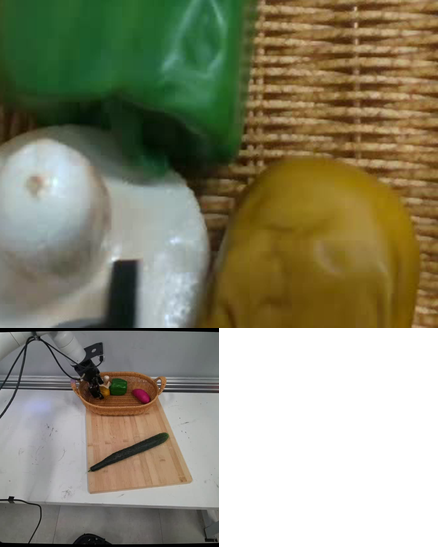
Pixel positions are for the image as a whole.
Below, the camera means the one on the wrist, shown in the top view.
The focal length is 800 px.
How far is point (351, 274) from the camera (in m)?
0.175
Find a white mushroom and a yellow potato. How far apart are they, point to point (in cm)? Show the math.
White mushroom: pixel (65, 244), depth ≈ 16.9 cm
Yellow potato: pixel (312, 276), depth ≈ 17.7 cm
Offset across the image ≈ 5.4 cm
Depth offset = 17.7 − 16.9 = 0.8 cm
Straight-line distance = √(offset across the image² + depth offset²) = √(5.4² + 0.8²) = 5.5 cm
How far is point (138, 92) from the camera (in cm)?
18.6
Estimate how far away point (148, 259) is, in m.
0.201
